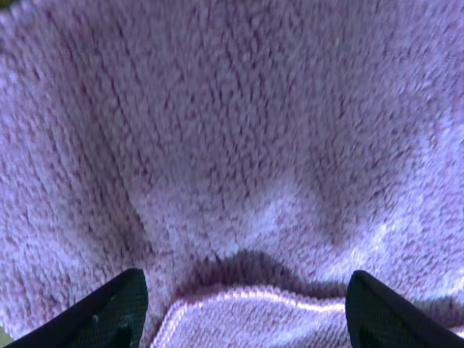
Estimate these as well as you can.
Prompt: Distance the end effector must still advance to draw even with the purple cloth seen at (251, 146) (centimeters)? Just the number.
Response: 2.4

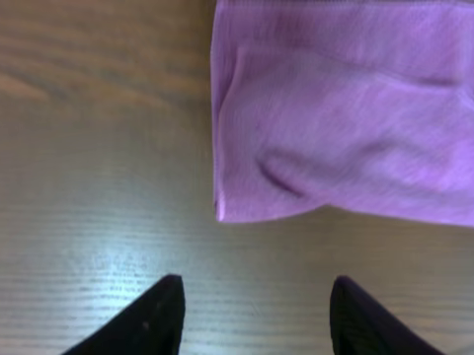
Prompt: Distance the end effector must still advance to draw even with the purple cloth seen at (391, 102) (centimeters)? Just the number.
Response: 15.8

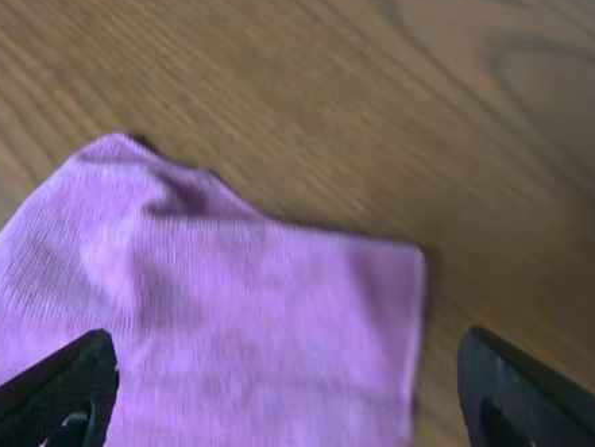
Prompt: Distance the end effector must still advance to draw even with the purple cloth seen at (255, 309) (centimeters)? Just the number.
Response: 10.5

